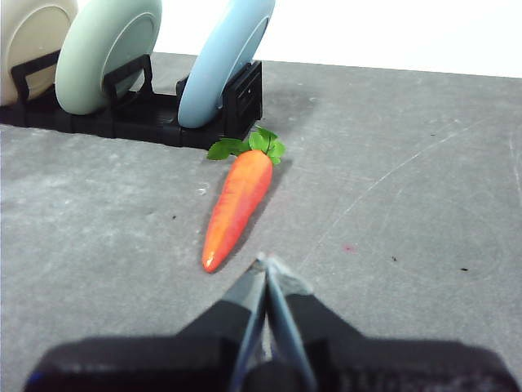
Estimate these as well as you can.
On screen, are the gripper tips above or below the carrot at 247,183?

below

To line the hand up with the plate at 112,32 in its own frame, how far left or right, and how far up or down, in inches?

6 inches left and 4 inches up

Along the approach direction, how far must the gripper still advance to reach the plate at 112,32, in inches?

12 inches

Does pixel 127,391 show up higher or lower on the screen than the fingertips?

lower

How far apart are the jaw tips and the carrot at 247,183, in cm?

20 centimeters

